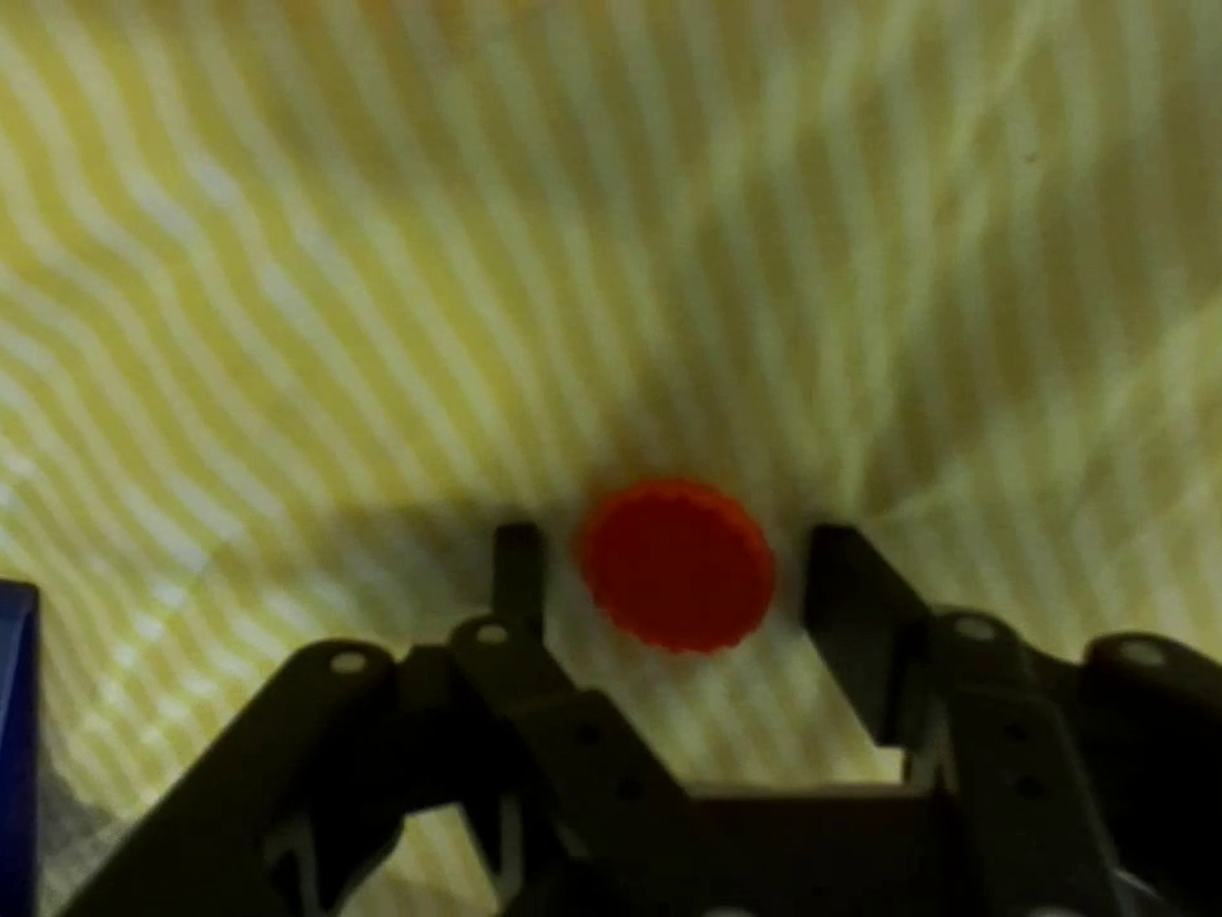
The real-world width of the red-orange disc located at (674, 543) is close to 0.030 m.
